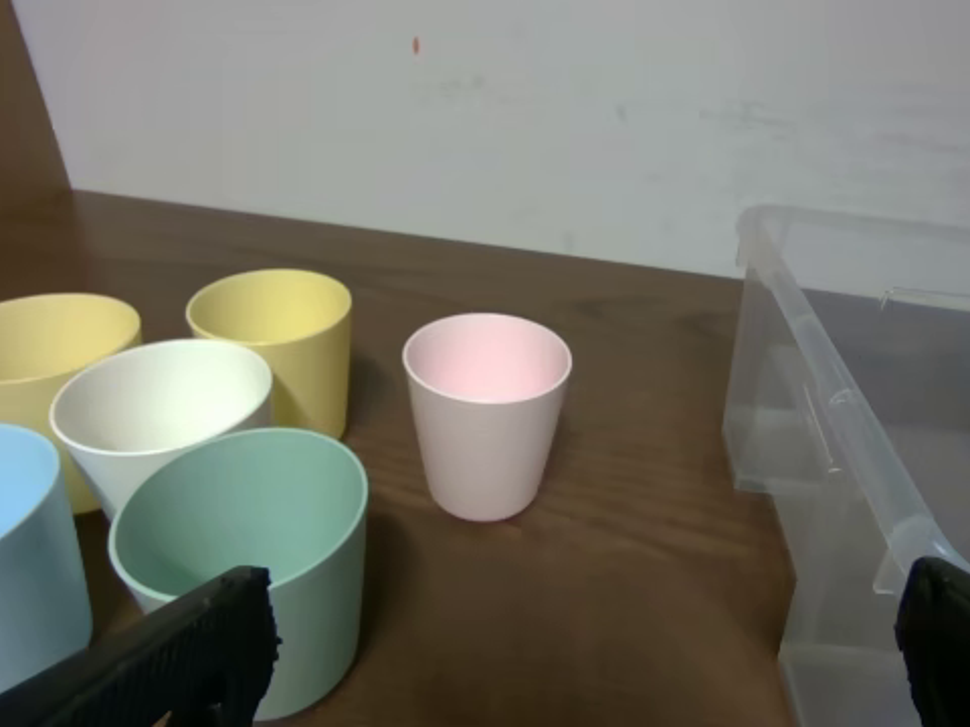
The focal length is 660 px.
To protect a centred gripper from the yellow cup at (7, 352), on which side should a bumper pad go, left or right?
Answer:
Left.
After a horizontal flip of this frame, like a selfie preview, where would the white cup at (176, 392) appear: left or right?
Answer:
Right.
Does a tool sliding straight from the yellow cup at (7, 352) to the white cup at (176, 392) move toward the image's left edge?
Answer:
No.
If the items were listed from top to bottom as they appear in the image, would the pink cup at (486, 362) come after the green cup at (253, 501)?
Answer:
No.
